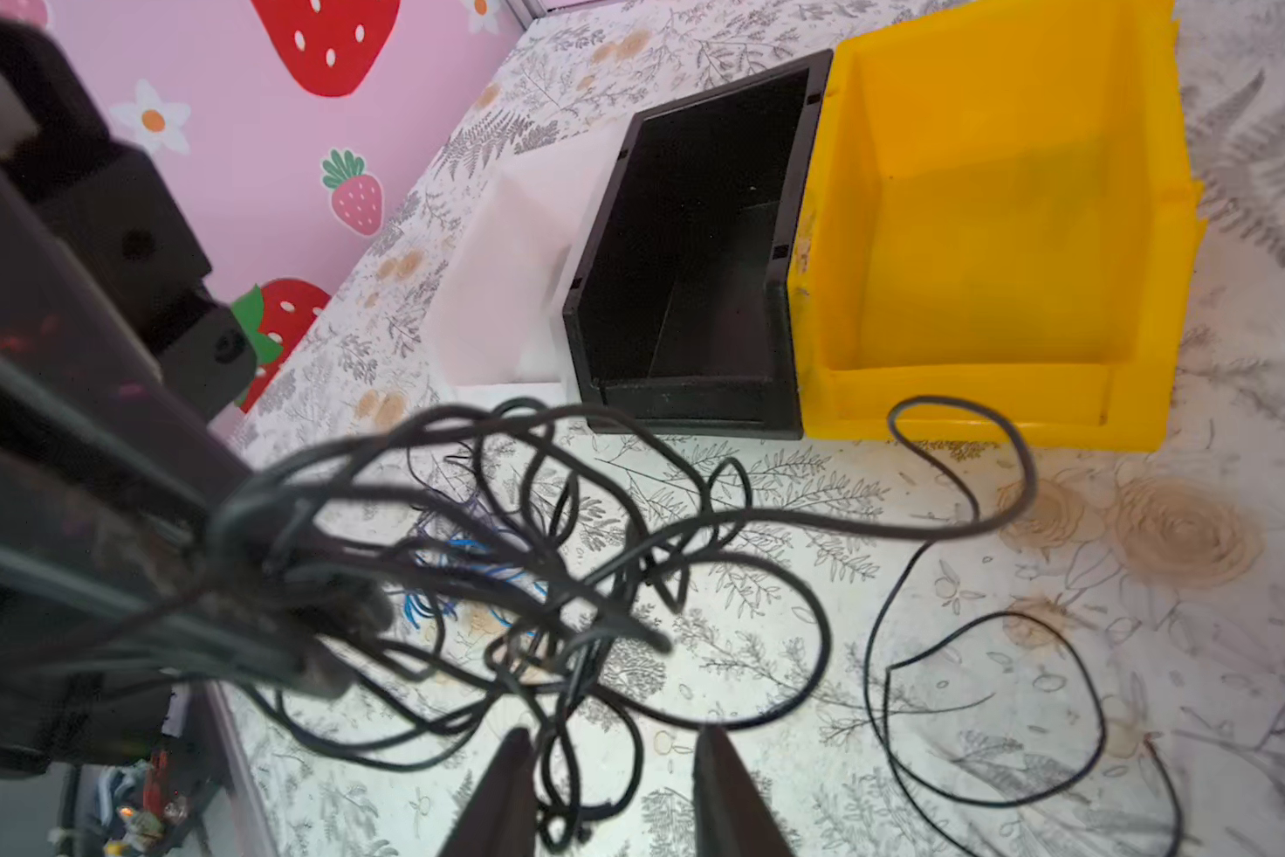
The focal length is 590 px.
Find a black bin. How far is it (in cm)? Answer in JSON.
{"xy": [674, 313], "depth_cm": 37.6}
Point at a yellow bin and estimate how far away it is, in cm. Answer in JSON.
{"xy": [994, 251], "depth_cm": 28.5}
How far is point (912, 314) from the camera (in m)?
0.292
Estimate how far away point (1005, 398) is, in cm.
21.7
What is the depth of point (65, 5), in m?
0.517
